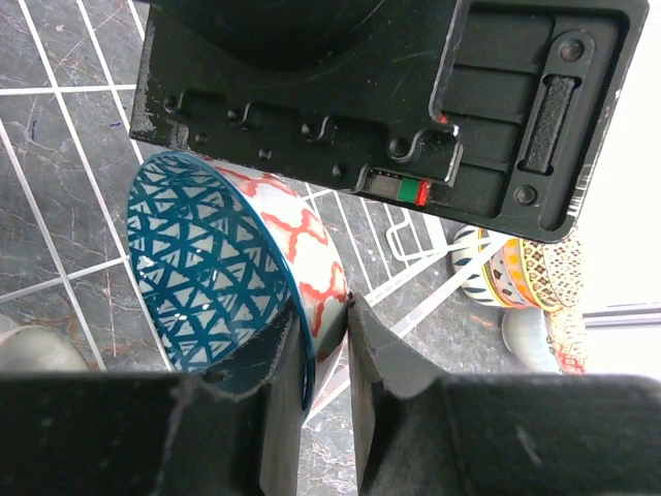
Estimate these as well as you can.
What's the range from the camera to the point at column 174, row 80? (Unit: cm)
10.3 cm from the camera.
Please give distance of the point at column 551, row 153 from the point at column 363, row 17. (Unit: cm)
4.9 cm
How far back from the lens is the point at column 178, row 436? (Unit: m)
Its depth is about 0.031 m.
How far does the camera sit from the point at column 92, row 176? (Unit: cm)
I'd say 22.8 cm.
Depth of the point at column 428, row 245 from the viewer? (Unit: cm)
45.1 cm from the camera.
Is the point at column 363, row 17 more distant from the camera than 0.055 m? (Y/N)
Y.
